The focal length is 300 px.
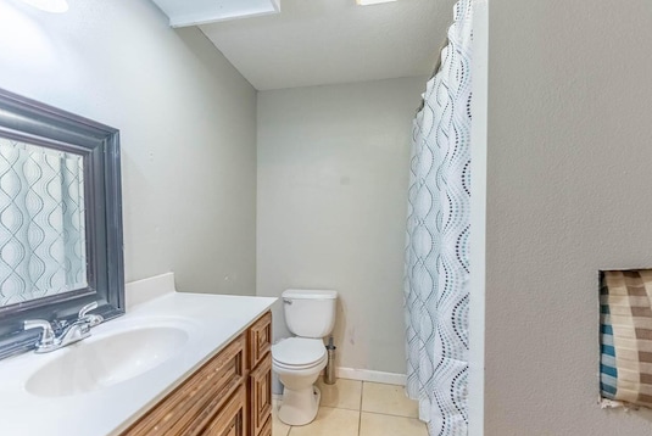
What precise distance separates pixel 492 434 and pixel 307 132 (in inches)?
82.5

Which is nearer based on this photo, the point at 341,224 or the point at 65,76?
the point at 65,76

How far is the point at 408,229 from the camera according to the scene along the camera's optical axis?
2.02 m

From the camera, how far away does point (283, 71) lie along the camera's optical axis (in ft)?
6.97

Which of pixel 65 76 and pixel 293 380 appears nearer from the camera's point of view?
pixel 65 76

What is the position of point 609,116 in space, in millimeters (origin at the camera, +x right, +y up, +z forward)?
(639, 229, 717)

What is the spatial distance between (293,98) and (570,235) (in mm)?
2108

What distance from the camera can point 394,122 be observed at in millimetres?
2260

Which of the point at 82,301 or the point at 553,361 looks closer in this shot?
the point at 553,361

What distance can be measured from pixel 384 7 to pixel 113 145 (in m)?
1.41

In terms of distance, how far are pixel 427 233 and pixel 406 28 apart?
1.14 metres

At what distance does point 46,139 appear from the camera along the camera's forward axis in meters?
0.88

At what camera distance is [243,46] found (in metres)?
1.82

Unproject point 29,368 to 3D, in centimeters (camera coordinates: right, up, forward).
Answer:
(-74, -37, 70)

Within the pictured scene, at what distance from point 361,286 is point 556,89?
5.91ft

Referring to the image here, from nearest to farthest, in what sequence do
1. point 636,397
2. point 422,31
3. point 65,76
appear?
point 636,397 < point 65,76 < point 422,31

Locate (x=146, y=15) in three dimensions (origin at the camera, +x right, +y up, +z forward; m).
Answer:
(-0.79, 0.89, 1.29)

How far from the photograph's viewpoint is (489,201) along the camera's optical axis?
0.74 m

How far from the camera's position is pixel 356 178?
2.31 m

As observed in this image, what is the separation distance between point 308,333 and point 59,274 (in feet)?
5.17

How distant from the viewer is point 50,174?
0.91 metres

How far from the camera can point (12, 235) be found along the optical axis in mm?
808

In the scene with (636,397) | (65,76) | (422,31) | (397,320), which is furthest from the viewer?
(397,320)
